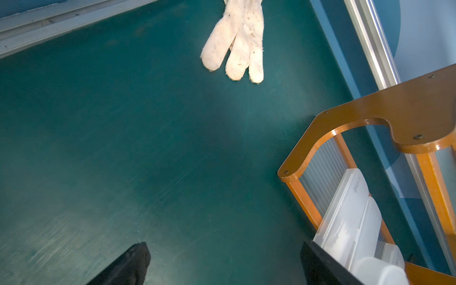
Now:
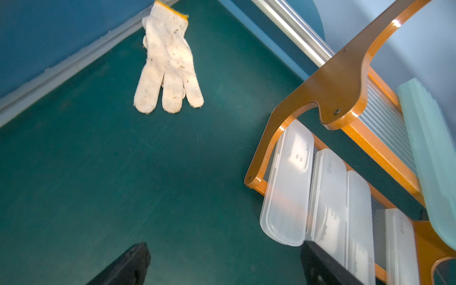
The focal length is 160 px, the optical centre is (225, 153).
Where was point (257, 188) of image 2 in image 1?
[290, 184]
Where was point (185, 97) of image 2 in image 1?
[248, 68]
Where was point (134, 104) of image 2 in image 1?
[201, 56]
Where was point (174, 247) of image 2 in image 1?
[205, 208]
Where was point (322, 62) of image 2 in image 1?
[383, 82]
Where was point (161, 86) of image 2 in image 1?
[229, 47]
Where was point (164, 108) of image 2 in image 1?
[226, 71]
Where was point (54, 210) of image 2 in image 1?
[111, 133]
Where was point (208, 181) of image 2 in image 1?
[247, 159]
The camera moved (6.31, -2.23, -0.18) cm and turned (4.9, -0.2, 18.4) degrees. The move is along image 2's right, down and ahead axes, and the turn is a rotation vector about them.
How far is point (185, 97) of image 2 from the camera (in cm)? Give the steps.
In image 1: (248, 68)
Lens distortion: small, but non-square pixels can throw off triangulation
Depth by eye ≈ 26.7 cm
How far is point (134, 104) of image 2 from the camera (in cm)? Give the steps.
In image 1: (201, 56)
Lens distortion: small, but non-square pixels can throw off triangulation
Depth by eye ≈ 22.9 cm
